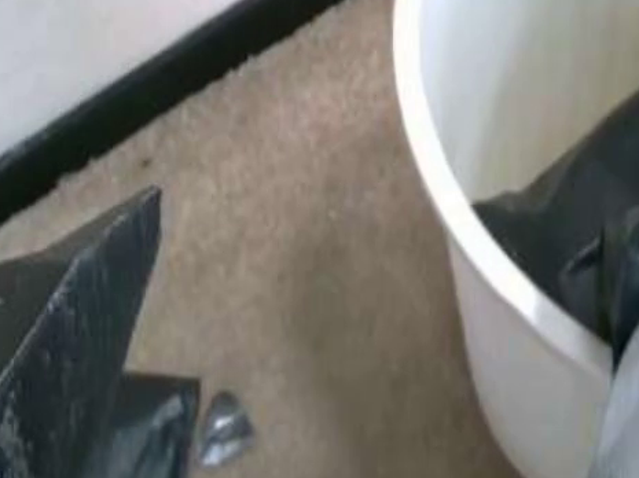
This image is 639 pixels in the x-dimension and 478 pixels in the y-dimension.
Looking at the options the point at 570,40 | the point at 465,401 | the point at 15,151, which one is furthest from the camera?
the point at 15,151

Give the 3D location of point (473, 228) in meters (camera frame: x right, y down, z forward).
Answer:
(0.059, -0.003, 0.252)

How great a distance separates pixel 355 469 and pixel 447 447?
68 mm

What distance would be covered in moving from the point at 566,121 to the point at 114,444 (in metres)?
0.367

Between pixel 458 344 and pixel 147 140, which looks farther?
pixel 147 140

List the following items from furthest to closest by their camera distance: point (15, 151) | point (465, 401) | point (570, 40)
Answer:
point (15, 151) → point (465, 401) → point (570, 40)

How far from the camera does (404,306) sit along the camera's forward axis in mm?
532

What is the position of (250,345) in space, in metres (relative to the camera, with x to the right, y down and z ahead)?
(-0.053, 0.064, 0.549)

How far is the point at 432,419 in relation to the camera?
0.496m

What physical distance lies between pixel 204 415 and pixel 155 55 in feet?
0.812

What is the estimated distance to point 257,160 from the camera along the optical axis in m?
0.612

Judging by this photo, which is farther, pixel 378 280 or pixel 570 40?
pixel 378 280

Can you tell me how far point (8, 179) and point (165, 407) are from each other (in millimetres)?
235

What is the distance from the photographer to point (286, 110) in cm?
62.3

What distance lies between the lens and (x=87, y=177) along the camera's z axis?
0.644 metres

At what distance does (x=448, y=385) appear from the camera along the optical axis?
1.646ft

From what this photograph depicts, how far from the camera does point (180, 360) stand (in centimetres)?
55.8

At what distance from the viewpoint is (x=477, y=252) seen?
0.819ft

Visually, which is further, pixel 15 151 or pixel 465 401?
pixel 15 151

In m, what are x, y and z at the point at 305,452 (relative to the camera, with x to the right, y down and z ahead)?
(-0.009, 0.120, 0.509)

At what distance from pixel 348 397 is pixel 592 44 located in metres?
0.261

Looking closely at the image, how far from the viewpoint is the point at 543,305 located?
23.8 cm

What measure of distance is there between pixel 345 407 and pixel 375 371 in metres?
0.031
